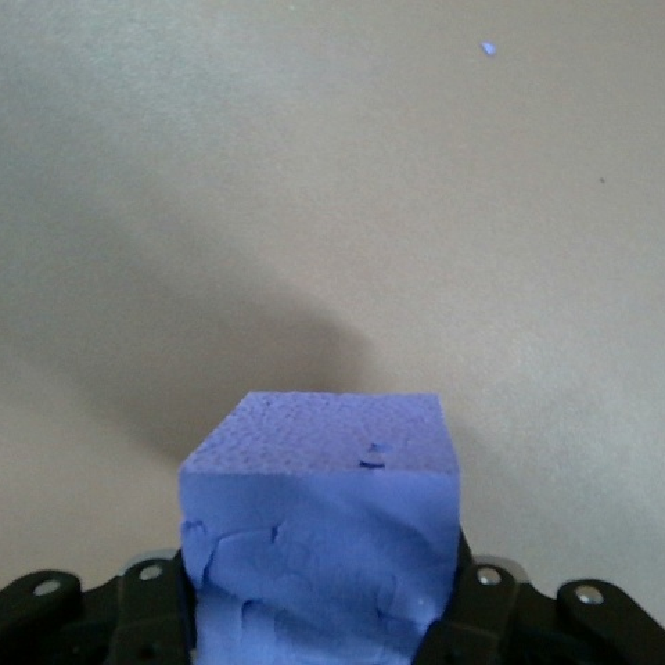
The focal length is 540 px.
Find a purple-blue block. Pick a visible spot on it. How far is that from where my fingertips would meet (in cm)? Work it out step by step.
Where the fingertips would meet: at (333, 541), depth ≈ 16.4 cm
Purple-blue block: at (322, 498), depth ≈ 10.9 cm
Forward = object depth - fingertip depth = 10.9 - 16.4 = -5.5 cm
Right of the fingertips ≈ 0.1 cm
Down from the fingertips ≈ -3.0 cm
Distance = √(forward² + right² + down²) = √((-5.5)² + 0.1² + (-3.0)²) = 6.3 cm
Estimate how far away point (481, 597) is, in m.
0.11
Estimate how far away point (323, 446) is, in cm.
12.3
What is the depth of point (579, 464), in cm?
22.6
